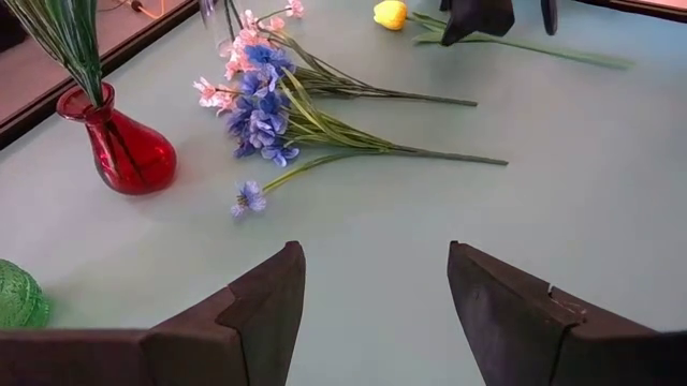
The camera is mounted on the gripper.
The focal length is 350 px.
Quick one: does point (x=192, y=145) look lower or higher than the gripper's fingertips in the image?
In the image, point (x=192, y=145) appears higher than the gripper's fingertips.
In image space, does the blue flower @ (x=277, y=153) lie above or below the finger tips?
In the frame, the blue flower @ (x=277, y=153) is above the finger tips.
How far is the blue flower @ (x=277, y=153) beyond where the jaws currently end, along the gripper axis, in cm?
It's 25.1 cm.
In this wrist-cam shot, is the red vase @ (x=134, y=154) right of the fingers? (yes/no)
no
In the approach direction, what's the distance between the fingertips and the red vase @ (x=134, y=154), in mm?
Looks like 207 mm.
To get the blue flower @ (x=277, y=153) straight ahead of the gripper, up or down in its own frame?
Go down.
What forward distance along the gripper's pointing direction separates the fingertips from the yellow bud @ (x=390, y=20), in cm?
Roughly 42.6 cm ahead of the tips.
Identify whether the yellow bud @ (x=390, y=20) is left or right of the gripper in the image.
Confirmed: right.
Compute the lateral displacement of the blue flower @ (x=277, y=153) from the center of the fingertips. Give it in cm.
About 8.2 cm left, I think.
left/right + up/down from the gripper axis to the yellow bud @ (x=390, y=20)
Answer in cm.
It's 4.7 cm right and 11.9 cm up.
